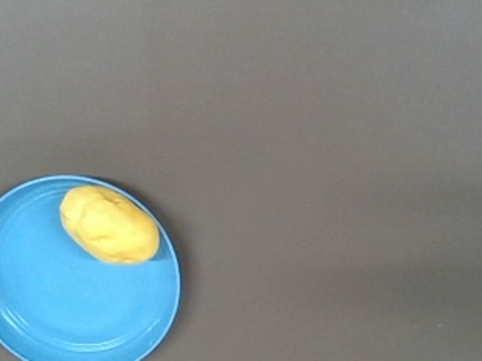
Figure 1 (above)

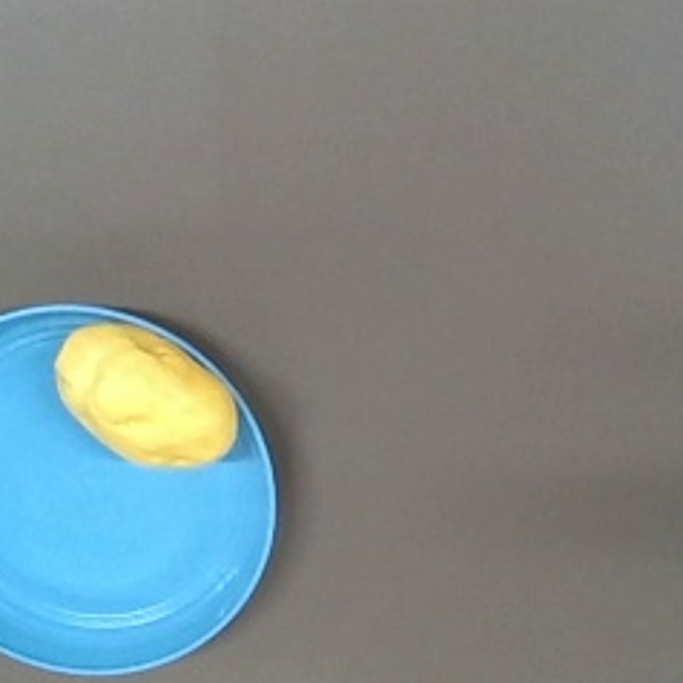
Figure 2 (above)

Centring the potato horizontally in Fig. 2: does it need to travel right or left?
right
